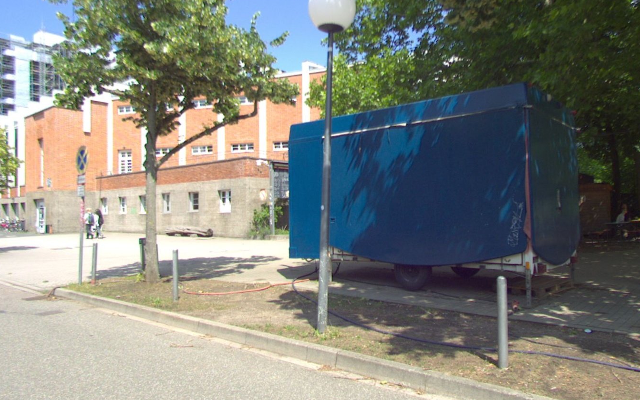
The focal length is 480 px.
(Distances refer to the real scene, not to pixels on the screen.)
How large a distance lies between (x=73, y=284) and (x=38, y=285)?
2.88 feet

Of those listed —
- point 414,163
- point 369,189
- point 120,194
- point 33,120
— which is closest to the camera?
point 414,163

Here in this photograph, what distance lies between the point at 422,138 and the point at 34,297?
8.35 m

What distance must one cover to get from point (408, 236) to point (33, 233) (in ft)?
125

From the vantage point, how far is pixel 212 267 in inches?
538

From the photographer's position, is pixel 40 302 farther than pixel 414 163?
Yes

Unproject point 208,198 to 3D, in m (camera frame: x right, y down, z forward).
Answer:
(-6.22, -0.10, 26.85)

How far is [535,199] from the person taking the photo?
20.4 feet

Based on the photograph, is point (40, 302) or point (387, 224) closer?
point (387, 224)

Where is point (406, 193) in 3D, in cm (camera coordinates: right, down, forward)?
(138, -10, 754)

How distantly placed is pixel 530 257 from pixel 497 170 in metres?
1.22

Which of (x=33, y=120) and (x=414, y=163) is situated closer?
(x=414, y=163)

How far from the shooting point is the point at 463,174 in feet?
22.6

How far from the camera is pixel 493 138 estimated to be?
21.7ft

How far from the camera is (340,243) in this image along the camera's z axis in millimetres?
8420

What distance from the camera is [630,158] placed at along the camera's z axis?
56.3 feet

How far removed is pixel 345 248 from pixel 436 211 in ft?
6.16

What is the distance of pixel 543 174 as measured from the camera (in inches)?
256

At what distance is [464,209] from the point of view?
6.91 metres

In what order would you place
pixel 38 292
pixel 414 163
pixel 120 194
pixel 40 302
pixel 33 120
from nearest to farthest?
pixel 414 163
pixel 40 302
pixel 38 292
pixel 120 194
pixel 33 120

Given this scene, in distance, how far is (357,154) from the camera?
822 centimetres

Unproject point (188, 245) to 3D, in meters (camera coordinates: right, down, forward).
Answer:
(-6.51, 2.20, 23.78)

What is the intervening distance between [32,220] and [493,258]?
1553 inches
